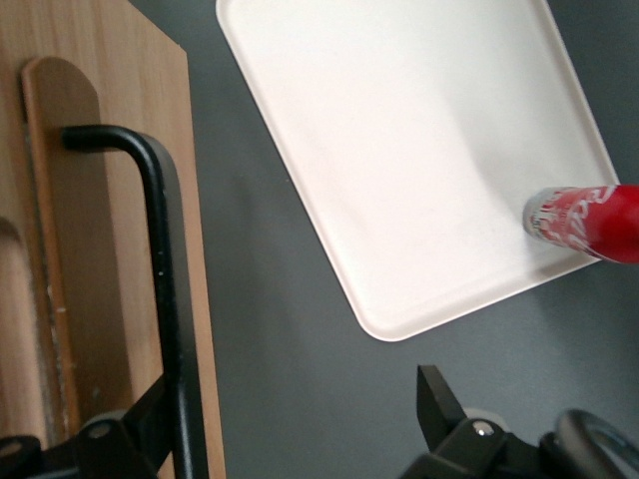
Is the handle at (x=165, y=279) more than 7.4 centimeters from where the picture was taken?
yes

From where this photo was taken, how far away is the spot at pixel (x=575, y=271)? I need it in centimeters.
I'd say 37.1 centimeters.

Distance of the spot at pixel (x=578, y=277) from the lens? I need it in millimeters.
It's 371 millimeters away.

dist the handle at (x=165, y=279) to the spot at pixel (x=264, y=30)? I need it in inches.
Roughly 13.0 inches in a straight line.

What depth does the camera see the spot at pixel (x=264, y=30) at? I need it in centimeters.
It's about 36.8 centimeters away.

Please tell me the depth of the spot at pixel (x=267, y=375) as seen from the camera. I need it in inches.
Depth: 16.4 inches.

